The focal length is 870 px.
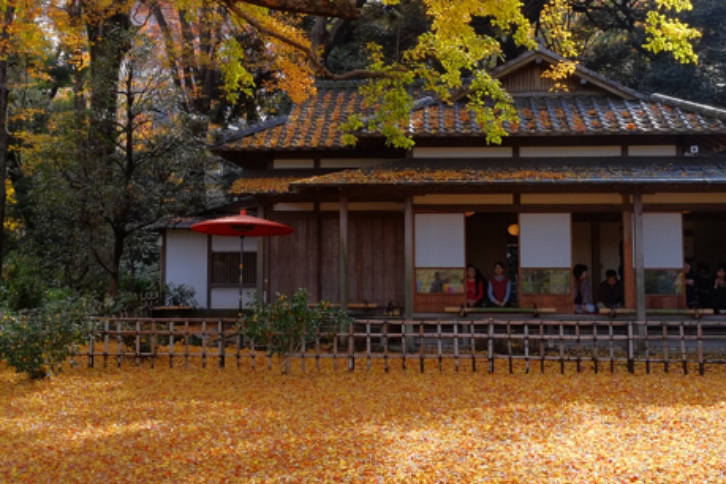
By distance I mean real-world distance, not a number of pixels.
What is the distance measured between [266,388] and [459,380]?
2.72 metres

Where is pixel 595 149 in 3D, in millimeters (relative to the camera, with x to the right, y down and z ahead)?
(4504, -1850, 17417)

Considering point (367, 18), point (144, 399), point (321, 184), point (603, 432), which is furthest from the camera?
point (367, 18)

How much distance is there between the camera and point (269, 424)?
30.4 ft

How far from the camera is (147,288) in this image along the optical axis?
64.8 ft

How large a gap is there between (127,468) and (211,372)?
19.8ft

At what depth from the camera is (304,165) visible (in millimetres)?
18266

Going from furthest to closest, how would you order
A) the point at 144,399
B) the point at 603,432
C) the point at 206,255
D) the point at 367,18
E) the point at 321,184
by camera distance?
the point at 367,18
the point at 206,255
the point at 321,184
the point at 144,399
the point at 603,432

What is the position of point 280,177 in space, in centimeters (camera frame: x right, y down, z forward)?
(-172, -134, 1788)

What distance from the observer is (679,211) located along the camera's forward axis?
17.0m

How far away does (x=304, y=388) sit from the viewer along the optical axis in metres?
11.9

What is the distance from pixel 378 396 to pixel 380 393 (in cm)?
26

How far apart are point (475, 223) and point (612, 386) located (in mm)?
9877

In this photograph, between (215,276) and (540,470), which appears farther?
(215,276)

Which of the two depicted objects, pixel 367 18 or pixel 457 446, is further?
pixel 367 18

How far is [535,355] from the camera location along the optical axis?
49.6 ft

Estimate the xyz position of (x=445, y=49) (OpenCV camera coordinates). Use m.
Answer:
(1.12, -2.66, 11.98)

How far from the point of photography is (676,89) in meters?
28.7

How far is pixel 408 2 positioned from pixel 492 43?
1375 centimetres

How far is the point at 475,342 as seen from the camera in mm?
13711

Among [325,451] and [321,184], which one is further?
[321,184]

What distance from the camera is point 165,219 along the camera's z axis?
1714cm

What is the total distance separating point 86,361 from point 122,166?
426 centimetres
